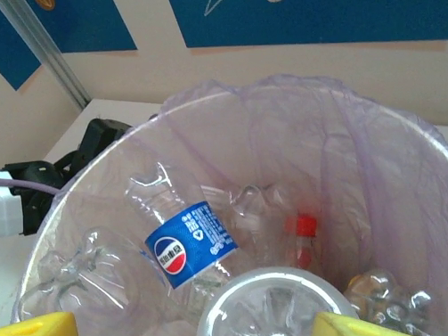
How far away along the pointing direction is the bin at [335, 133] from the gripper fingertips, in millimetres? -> 178
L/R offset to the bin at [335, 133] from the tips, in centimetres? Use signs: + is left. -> -10.1
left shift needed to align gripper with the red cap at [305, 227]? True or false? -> false
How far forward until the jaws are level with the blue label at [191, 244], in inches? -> 5.2
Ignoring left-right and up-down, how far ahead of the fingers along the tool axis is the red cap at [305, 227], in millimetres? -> 217
